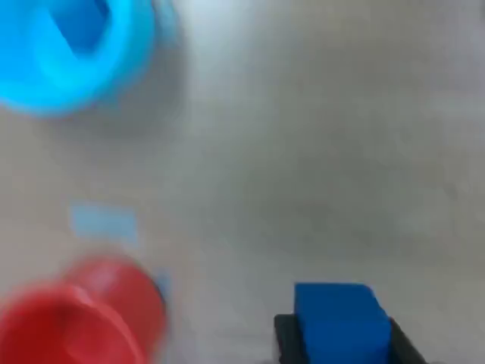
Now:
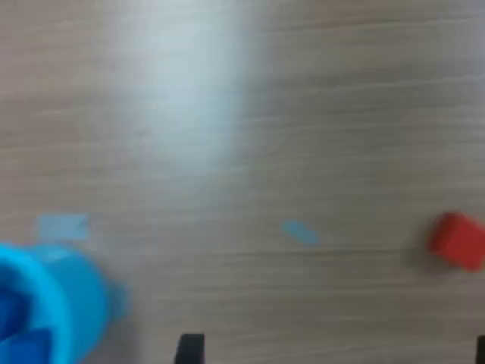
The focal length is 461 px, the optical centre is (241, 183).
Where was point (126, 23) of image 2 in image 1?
out of view
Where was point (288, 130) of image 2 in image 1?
out of view
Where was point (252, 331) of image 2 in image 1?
[310, 85]
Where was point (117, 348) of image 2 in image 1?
[165, 87]
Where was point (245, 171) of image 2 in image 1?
out of view
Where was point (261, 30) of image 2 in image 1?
out of view
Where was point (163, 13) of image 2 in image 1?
out of view
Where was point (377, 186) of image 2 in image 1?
out of view
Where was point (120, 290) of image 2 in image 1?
[175, 25]
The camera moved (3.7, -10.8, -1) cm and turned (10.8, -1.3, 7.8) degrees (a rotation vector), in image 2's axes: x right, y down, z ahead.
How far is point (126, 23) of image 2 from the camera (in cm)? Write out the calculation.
In image 1: out of view, so can't triangulate
Estimated depth ≈ 31.2 cm
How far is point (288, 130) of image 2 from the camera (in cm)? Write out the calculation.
In image 1: out of view, so can't triangulate
Estimated depth ≈ 30.2 cm
